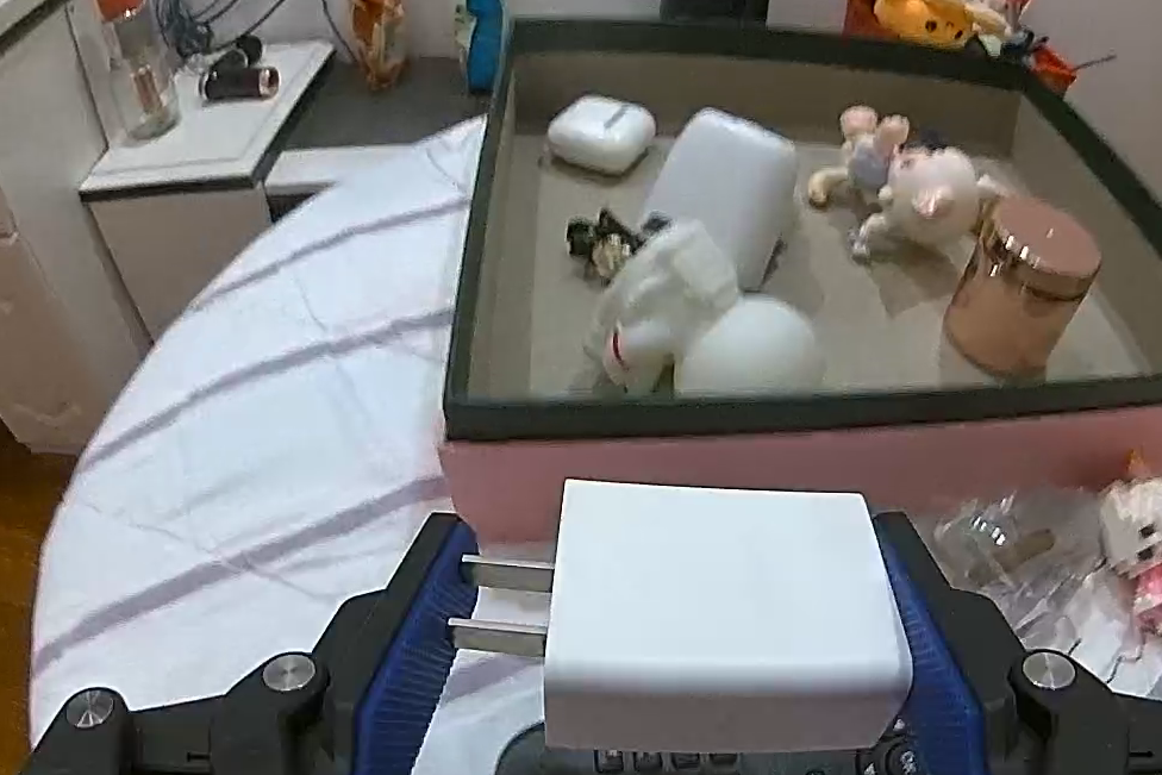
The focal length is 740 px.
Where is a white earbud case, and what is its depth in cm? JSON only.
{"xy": [601, 133], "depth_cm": 31.2}
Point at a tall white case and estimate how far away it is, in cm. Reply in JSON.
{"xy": [720, 188], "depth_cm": 25.1}
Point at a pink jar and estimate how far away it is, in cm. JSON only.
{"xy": [1023, 286], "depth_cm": 22.8}
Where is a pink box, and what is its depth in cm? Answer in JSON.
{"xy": [798, 463], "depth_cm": 18.4}
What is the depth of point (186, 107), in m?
0.874
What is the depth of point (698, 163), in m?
0.256
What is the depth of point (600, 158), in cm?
31.3
